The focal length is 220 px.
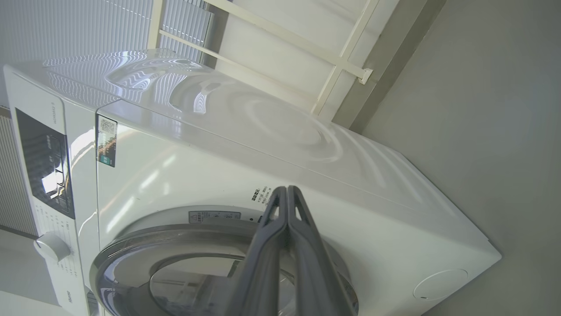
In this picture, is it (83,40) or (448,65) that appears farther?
(83,40)

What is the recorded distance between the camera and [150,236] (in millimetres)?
266

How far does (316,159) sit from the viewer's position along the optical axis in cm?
36.0

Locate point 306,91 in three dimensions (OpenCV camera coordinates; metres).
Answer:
(0.124, -0.289, 0.967)

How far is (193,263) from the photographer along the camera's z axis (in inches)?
13.38

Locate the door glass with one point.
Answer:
(197, 285)

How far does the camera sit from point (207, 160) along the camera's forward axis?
248 millimetres

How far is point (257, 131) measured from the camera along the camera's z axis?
35.0 cm

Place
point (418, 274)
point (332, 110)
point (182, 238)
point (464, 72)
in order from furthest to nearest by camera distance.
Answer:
point (332, 110), point (464, 72), point (418, 274), point (182, 238)

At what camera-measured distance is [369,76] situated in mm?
888

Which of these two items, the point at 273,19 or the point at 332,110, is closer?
the point at 273,19

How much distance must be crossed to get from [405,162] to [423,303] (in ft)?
1.108

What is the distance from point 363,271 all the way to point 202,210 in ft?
0.925

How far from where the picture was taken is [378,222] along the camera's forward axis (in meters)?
0.295

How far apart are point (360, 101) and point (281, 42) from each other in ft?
1.330

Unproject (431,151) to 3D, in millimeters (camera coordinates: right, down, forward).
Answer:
(426, -15, 596)

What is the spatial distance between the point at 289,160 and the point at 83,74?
0.310 metres

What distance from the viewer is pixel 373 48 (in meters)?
0.939
